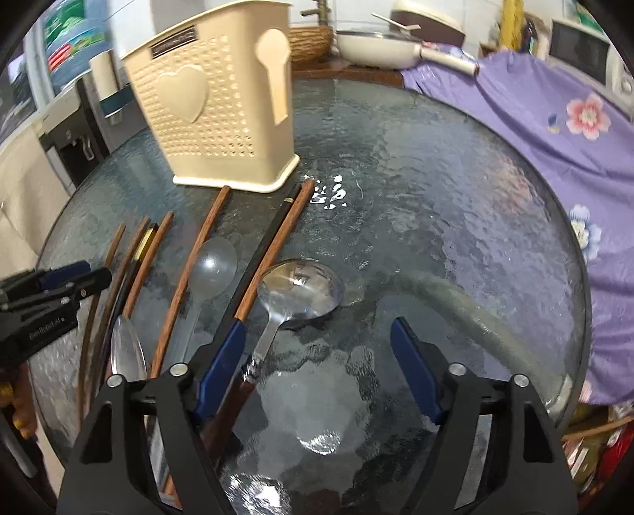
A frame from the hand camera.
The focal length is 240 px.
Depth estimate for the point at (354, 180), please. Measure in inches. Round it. About 8 inches
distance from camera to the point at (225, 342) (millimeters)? About 88 millimeters
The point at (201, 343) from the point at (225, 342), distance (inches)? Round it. About 2 inches
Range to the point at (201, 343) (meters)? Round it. About 0.12 meters
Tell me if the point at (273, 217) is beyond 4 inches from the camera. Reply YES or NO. YES
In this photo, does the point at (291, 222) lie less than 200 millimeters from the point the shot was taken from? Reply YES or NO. YES
